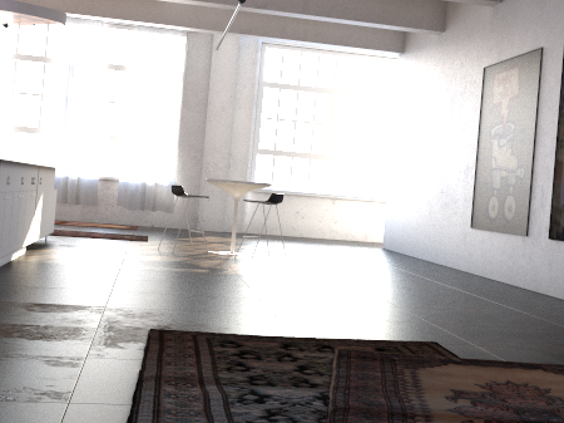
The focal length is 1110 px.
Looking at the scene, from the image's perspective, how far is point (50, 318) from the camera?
22.3ft

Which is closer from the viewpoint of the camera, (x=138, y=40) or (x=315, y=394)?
(x=315, y=394)

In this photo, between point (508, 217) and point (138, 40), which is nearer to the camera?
point (508, 217)

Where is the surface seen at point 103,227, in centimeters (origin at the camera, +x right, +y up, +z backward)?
(-299, -27, -1971)

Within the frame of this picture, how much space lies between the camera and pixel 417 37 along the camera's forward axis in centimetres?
1843

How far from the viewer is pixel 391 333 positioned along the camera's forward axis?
709 centimetres

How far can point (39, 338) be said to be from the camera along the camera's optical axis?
594 centimetres

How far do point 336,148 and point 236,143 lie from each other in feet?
6.64

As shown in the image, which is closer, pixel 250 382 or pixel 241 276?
pixel 250 382

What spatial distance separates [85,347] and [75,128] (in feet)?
53.2

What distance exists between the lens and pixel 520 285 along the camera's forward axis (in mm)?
12203

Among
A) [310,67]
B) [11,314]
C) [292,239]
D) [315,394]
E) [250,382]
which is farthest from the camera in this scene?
[310,67]

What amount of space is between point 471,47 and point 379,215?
308 inches

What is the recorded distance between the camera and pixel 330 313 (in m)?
8.08

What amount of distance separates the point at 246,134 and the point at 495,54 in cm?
878

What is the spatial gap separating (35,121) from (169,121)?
2407 mm

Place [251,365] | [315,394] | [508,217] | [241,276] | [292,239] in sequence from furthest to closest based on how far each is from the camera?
1. [292,239]
2. [508,217]
3. [241,276]
4. [251,365]
5. [315,394]

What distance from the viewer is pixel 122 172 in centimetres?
2152

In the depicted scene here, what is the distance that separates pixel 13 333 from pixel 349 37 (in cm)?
1401

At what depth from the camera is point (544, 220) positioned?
38.0 feet

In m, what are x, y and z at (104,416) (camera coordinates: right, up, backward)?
(-0.61, -0.72, -4.09)

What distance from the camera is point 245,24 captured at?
19.2 meters

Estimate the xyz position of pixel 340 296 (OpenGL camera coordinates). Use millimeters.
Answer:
(496, -722, -9476)
